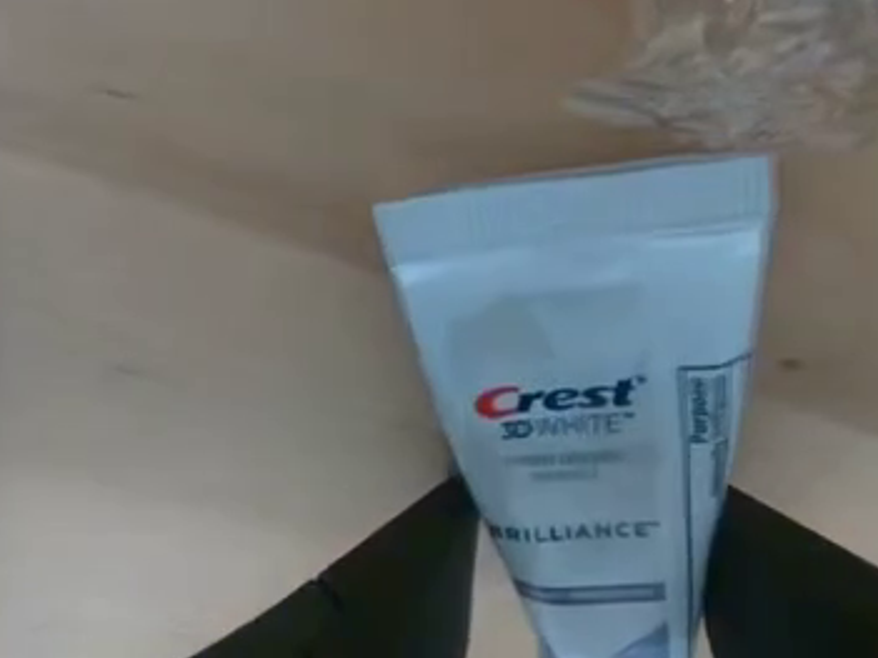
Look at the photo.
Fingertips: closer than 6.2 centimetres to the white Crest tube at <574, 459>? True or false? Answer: true
